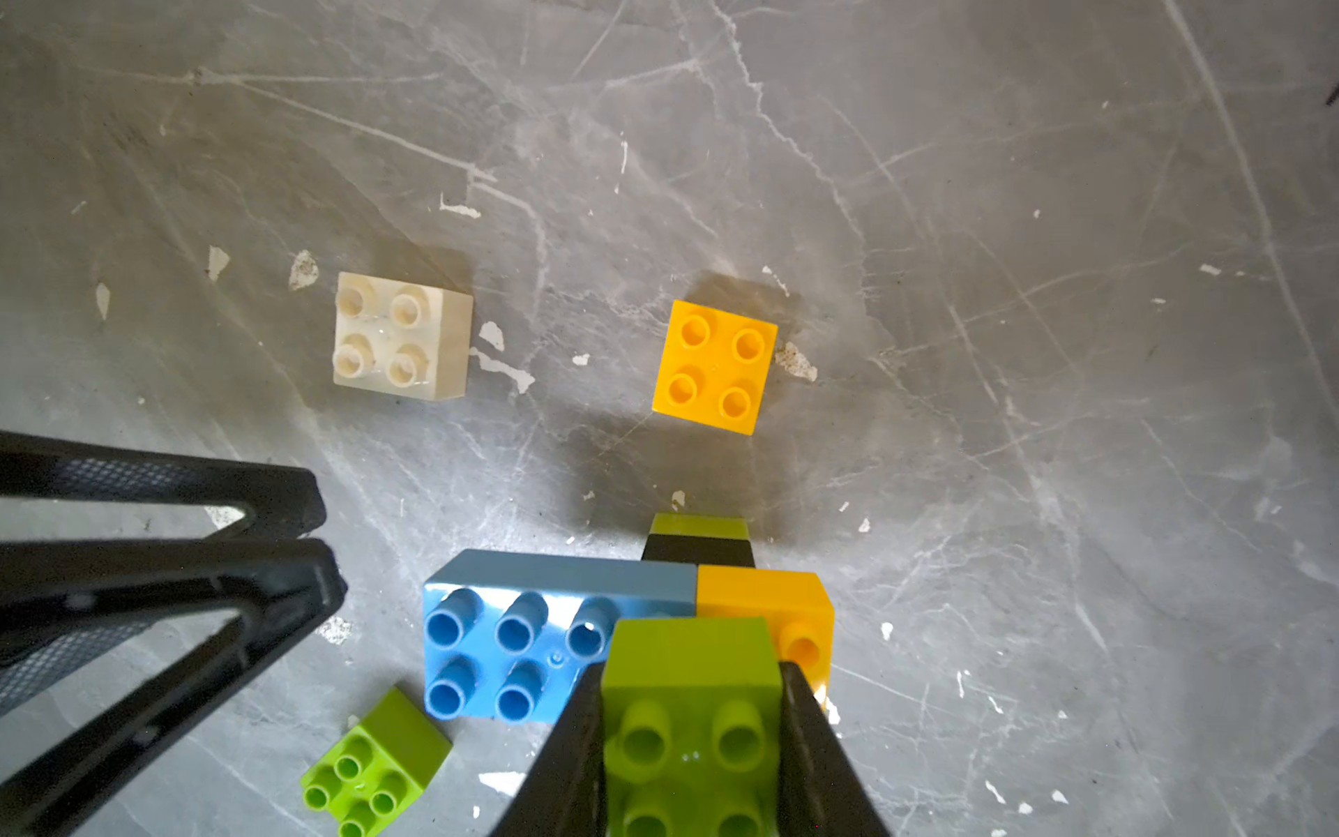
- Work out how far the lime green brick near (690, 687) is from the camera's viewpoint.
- 7.6 cm
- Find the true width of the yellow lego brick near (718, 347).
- 3.1 cm
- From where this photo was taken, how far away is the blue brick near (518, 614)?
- 10.5 cm
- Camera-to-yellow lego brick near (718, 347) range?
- 13.9 cm
